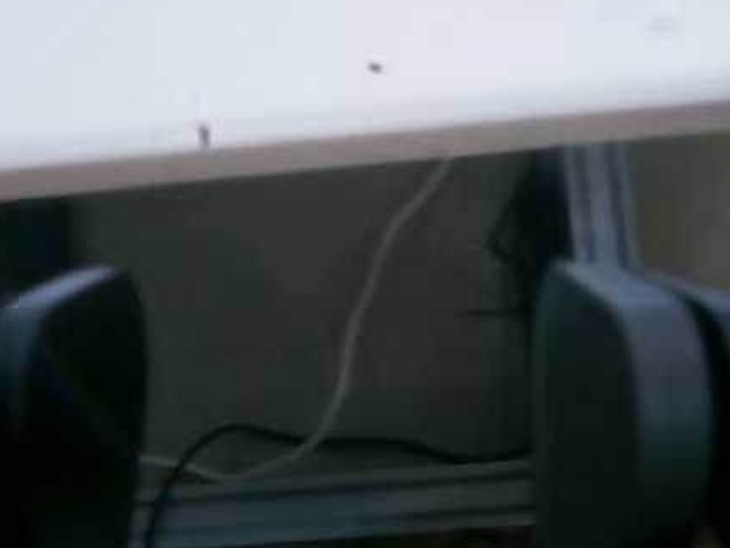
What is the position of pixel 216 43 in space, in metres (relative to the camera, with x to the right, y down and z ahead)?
(-0.030, -0.046, 0.197)

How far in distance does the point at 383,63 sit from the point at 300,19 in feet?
0.065

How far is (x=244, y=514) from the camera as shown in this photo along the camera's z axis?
2.870ft

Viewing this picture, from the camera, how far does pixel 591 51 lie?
0.189 m

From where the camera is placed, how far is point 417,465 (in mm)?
864

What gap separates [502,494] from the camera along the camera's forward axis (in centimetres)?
84.9

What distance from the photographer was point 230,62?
0.196 m

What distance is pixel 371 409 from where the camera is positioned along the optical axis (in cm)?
86.3

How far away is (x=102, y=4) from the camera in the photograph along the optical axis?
0.201m

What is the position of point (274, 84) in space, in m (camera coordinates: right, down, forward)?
(-0.018, -0.038, 0.193)

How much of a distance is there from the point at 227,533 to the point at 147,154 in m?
0.742

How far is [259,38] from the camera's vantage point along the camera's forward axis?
19.6 centimetres

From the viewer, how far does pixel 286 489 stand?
87.3 cm

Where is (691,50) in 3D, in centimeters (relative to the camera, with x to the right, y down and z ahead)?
(6.4, -4.3, 18.7)
